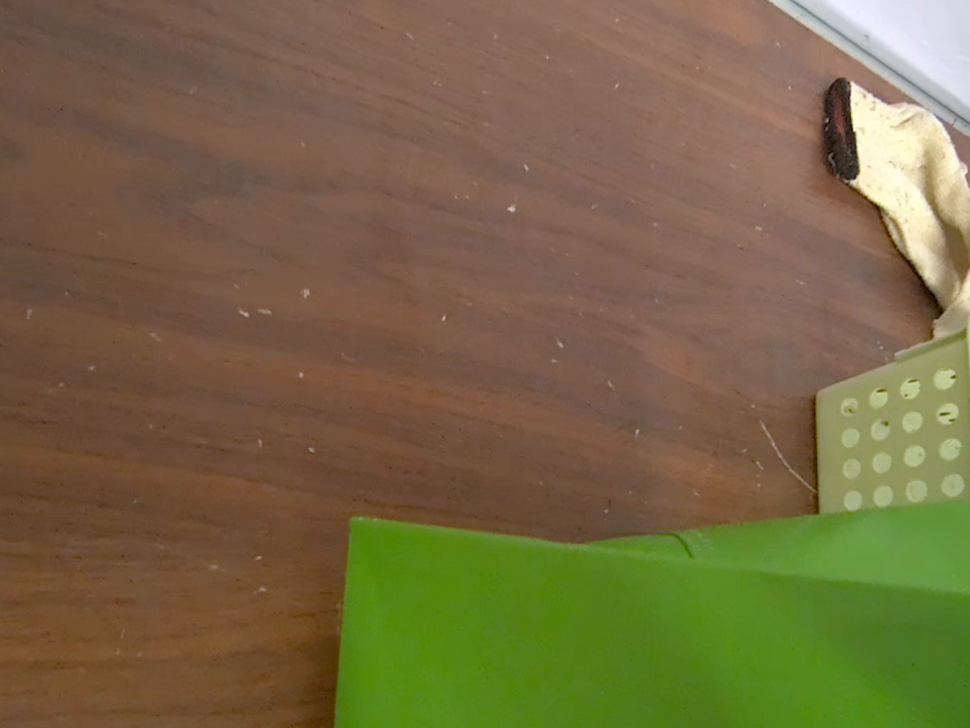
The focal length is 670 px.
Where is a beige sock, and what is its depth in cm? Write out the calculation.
Location: (921, 201)
Edge pixels: (888, 235), (968, 180)
Size in pixels = √((968 − 888)² + (235 − 180)²) = 97 px
Real size ≈ 6.4 cm
Distance = focal length × real size / size in pixels = 670 × 6.4 / 97 = 44.2 cm
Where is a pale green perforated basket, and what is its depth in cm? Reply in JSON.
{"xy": [930, 428], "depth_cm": 29.7}
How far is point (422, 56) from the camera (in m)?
0.257
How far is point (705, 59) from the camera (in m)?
0.355
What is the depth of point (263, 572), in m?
0.196
